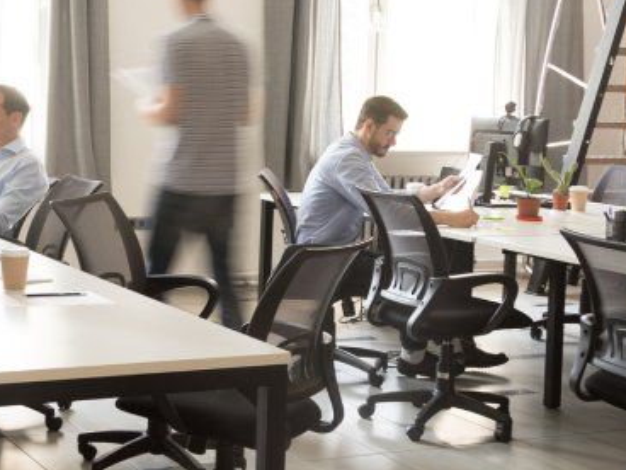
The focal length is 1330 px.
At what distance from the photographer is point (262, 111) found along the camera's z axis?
25.1 feet

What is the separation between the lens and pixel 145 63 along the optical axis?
7.32m

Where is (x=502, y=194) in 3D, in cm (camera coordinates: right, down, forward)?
(87, -19, 644)

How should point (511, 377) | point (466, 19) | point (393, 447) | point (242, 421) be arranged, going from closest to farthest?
point (242, 421)
point (393, 447)
point (511, 377)
point (466, 19)

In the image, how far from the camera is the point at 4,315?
123 inches

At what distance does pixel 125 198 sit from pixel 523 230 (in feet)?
8.87

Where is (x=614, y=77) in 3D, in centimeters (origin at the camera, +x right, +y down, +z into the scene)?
(193, -103, 900)

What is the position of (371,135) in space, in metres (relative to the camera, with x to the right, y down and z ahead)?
(0.23, -0.40, 5.37)

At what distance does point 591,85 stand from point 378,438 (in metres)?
3.35

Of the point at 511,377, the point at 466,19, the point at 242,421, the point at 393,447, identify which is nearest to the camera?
the point at 242,421

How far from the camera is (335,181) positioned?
17.4ft

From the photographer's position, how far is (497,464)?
4672 mm

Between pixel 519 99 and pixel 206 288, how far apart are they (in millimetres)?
4683

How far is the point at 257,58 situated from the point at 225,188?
313cm

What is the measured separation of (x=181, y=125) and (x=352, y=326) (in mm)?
2568

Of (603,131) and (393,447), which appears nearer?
(393,447)

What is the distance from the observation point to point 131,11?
728 cm

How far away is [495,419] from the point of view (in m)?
5.02

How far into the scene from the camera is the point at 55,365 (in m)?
2.63

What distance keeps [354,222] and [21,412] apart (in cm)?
149

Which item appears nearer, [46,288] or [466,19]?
[46,288]

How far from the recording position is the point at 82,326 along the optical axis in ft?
10.0
